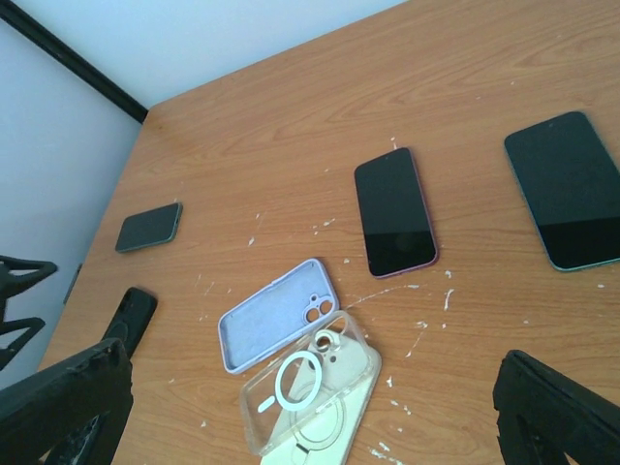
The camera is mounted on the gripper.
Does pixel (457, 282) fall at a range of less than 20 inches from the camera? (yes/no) Yes.
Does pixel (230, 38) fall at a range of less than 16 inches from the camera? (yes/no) No.
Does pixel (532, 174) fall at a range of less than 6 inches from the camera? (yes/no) No.
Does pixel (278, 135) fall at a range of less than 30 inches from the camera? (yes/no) Yes.
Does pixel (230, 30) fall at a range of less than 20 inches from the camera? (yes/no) No.
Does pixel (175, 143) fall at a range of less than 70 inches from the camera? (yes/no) Yes.
